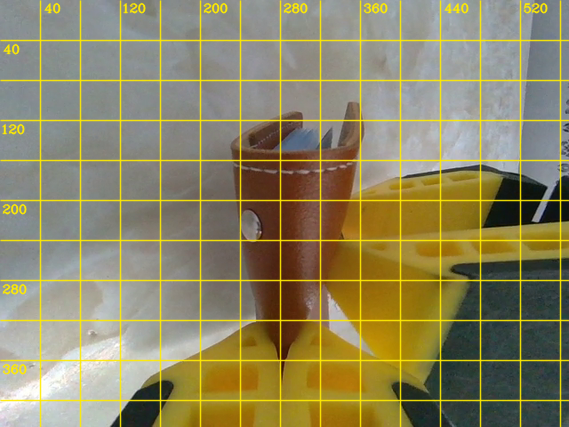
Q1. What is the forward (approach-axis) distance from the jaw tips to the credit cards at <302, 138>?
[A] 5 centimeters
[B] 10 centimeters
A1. A

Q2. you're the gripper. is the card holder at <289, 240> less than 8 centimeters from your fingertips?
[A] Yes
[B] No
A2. A

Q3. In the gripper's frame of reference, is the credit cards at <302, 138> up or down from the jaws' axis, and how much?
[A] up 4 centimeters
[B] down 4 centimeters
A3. A

